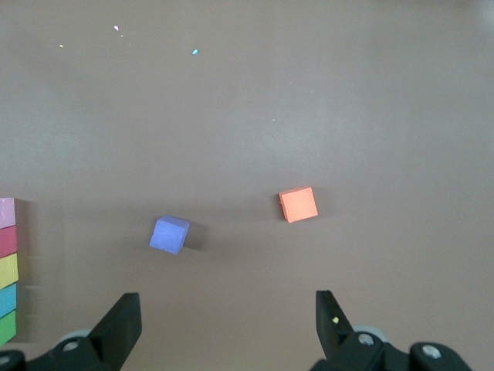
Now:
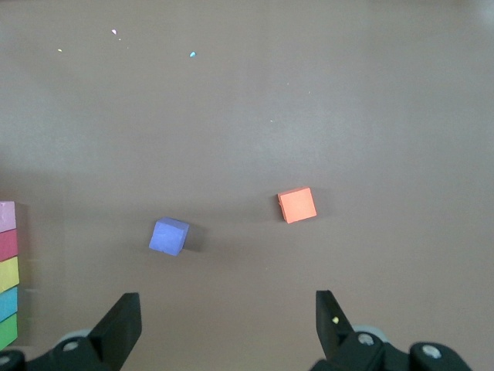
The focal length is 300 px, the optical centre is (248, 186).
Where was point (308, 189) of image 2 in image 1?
[309, 189]
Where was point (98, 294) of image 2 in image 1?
[98, 291]
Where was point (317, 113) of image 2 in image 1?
[319, 112]
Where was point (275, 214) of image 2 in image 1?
[277, 213]
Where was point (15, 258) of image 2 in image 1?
[15, 255]
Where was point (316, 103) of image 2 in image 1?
[319, 103]
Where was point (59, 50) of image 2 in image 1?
[61, 46]
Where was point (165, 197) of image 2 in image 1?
[166, 195]
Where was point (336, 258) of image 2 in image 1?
[336, 258]
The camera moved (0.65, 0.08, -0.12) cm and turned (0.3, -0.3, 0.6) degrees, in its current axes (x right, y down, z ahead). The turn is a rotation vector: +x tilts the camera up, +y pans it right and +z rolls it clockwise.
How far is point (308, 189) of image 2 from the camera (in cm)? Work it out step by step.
In image 1: (309, 189)
Lens distortion: small
Without the rotation = (309, 189) rotated by (-0.3, 0.3, -0.6) degrees = (311, 190)
Disparity in x = 311 − 308 = 3 px, too small to triangulate
Depth by eye ≈ 60.3 cm
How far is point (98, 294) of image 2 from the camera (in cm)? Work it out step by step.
In image 1: (98, 291)
Lens distortion: small
Without the rotation = (98, 291) rotated by (-0.3, 0.3, -0.6) degrees = (101, 294)
Disparity in x = 101 − 98 = 3 px, too small to triangulate
Depth by eye ≈ 68.4 cm
